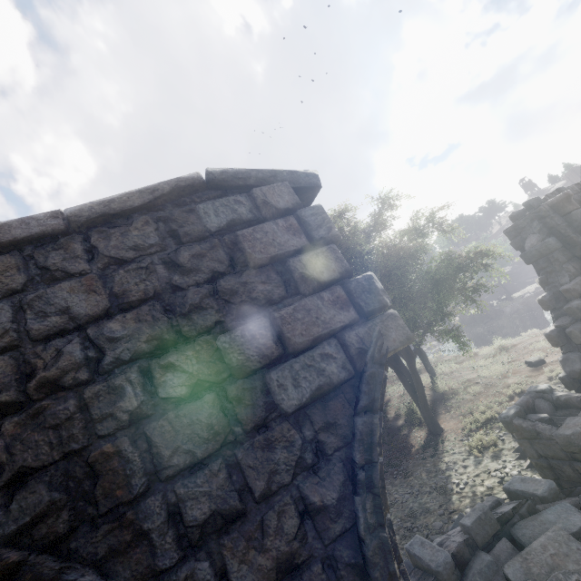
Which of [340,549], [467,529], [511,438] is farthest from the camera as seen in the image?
[511,438]

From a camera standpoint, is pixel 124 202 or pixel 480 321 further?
pixel 480 321

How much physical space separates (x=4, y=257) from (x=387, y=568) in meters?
3.51

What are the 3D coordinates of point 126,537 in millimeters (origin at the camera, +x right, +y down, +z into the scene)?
(-966, 1458, 1712)

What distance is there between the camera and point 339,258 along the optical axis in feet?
9.20

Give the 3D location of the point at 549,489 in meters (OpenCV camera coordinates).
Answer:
(4.62, 3.55, 5.18)

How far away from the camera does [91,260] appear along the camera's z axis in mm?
2371

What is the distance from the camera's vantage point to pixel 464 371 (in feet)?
53.2

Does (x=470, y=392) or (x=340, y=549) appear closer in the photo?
(x=340, y=549)

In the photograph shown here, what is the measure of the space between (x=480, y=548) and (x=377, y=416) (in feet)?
15.1

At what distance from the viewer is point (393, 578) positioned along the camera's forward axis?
6.06ft

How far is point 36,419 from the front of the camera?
6.12 ft

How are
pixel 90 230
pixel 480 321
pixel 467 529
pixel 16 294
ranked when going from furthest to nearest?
pixel 480 321
pixel 467 529
pixel 90 230
pixel 16 294

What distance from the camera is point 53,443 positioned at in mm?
1831

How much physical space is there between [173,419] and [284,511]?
3.13ft

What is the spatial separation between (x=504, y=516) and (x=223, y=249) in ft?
20.8

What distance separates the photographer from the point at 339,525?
1938mm

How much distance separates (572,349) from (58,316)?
10.0 meters

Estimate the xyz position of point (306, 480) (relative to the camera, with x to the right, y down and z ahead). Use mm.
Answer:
(110, 1314, 2008)

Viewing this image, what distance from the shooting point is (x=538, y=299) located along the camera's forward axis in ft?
26.0

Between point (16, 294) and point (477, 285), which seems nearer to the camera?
point (16, 294)

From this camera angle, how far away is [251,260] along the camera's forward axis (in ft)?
8.53

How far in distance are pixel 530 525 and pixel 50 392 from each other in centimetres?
697
